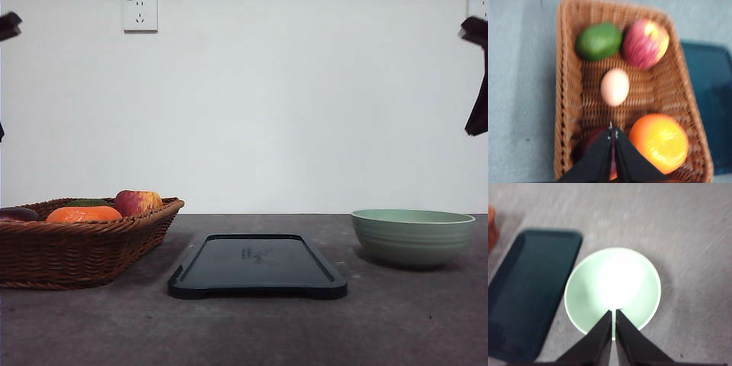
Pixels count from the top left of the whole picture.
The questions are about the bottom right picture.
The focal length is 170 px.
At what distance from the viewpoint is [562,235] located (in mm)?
372

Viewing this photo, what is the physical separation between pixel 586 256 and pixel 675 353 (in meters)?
0.23

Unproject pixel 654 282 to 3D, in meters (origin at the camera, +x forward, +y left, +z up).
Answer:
(0.237, -0.057, -0.011)

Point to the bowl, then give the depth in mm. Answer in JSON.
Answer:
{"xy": [613, 278], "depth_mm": 308}

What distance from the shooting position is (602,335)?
0.09m

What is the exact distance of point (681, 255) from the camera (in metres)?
0.30

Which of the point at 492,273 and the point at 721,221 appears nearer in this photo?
the point at 721,221

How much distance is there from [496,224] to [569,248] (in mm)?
239

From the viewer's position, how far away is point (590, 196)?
421mm

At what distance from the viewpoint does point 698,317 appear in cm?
25.1

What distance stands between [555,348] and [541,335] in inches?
1.21

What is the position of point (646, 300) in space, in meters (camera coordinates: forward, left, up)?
(0.253, -0.048, -0.040)

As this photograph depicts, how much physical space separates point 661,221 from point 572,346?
32.1cm

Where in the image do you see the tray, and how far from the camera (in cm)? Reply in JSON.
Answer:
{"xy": [525, 289], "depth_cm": 32.5}

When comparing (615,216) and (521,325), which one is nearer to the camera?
(521,325)

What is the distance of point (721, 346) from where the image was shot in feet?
0.75

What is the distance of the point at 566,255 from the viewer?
1.133 ft

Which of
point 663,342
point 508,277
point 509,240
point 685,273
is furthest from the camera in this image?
point 509,240

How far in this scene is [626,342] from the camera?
0.08 m
